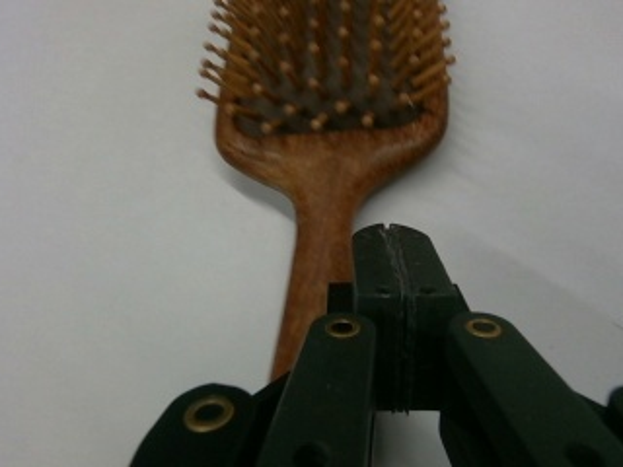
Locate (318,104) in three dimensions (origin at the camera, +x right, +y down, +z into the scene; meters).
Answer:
(0.003, -0.044, 0.143)

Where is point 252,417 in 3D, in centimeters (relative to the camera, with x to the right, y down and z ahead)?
(-0.8, 2.4, 5.6)

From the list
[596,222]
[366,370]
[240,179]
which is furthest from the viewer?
[240,179]

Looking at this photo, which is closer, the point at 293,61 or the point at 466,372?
the point at 466,372

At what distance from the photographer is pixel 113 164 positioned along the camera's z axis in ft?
0.581

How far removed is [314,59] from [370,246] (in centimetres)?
7.5

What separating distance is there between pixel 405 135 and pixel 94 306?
11.9 centimetres

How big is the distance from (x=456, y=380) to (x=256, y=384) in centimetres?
7.7

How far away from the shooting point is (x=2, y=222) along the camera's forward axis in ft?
0.570

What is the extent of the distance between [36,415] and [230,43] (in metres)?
0.134

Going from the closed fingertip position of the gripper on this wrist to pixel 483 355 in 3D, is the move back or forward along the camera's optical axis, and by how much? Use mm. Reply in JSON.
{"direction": "back", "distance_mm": 49}

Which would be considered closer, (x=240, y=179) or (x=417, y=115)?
(x=417, y=115)

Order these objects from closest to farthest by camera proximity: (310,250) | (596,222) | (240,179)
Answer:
(310,250), (596,222), (240,179)

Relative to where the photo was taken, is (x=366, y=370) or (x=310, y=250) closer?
(x=366, y=370)

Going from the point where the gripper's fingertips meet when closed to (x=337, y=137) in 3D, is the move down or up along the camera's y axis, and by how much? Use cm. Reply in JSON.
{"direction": "up", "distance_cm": 3.9}

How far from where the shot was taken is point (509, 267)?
0.419ft

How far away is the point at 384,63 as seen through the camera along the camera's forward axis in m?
0.137

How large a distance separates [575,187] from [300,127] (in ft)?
0.312

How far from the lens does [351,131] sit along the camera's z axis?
141 millimetres

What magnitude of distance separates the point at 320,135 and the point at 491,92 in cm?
7.2

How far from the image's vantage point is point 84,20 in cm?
22.5

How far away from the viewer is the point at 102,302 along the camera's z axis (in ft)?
0.492

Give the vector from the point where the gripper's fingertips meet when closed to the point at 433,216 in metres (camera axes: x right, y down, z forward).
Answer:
(0.022, -0.012, 0.029)

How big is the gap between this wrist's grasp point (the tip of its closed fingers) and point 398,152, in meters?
0.040

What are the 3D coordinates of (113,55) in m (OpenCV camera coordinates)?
(-0.093, -0.084, 0.208)

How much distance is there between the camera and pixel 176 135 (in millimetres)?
178

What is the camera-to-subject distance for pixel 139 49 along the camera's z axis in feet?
0.679
